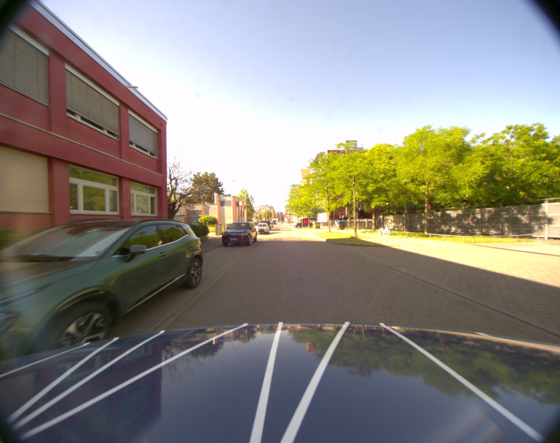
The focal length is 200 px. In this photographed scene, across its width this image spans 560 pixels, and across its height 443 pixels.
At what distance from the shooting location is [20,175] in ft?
20.2

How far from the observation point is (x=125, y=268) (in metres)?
2.68

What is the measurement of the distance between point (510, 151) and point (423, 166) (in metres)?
7.69

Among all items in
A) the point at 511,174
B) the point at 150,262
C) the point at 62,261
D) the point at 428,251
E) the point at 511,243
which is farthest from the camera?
the point at 511,174

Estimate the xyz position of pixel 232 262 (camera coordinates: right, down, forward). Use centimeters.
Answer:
(-206, 163, 834)

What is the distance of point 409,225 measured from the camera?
25.1 meters

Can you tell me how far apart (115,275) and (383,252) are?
10.3m

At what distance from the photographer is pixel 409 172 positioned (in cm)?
1318

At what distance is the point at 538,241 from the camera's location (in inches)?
424

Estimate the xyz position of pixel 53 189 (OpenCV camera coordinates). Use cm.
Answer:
(-799, -118, 690)

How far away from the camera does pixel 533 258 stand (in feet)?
24.0

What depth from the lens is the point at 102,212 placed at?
10113 mm

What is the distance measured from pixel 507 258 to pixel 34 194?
55.1 feet

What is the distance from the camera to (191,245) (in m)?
4.78

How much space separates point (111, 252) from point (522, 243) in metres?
17.5

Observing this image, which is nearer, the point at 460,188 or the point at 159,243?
the point at 159,243

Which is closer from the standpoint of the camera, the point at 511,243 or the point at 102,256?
the point at 102,256

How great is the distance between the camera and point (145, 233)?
11.3ft

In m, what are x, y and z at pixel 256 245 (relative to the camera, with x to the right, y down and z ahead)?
(-1.83, 1.59, 14.46)

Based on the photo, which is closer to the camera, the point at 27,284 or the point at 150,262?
the point at 27,284

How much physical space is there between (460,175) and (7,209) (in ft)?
67.0

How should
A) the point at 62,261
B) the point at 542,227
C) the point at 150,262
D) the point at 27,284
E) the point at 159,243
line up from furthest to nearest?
the point at 542,227, the point at 159,243, the point at 150,262, the point at 62,261, the point at 27,284

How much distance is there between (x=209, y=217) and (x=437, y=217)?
2960cm
